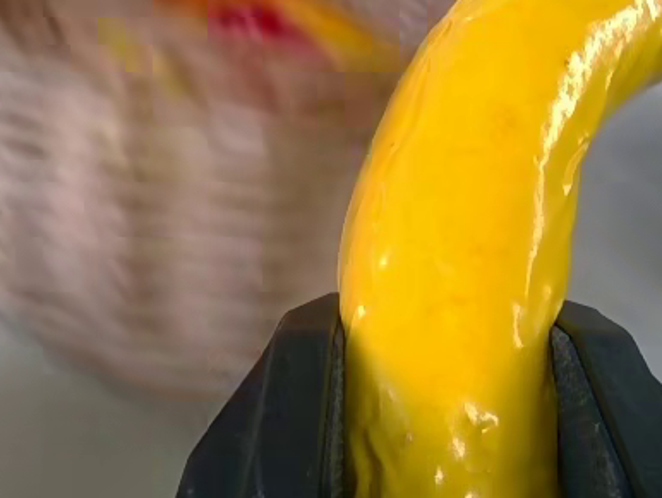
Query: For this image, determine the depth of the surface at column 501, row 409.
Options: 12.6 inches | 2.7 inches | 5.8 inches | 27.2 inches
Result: 2.7 inches
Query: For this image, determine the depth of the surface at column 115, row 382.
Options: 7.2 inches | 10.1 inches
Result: 7.2 inches
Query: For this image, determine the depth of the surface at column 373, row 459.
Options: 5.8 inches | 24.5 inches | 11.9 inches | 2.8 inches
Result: 2.8 inches
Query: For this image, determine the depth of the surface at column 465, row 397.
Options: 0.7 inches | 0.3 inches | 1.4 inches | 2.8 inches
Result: 2.8 inches
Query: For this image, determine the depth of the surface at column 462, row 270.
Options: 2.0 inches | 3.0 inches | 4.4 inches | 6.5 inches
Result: 3.0 inches
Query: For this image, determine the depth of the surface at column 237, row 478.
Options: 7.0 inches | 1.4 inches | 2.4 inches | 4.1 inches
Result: 2.4 inches
